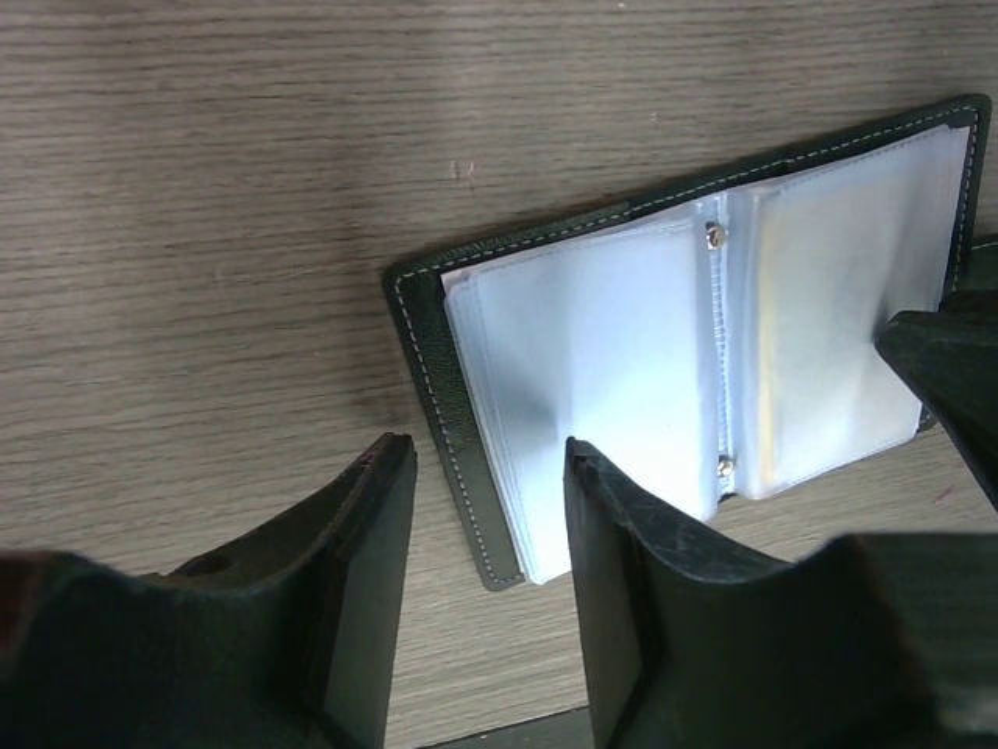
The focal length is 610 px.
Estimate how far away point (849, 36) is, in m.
0.140
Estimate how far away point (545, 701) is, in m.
0.220
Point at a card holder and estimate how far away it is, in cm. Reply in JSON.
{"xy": [757, 375], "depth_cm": 16.6}
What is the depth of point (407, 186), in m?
0.130
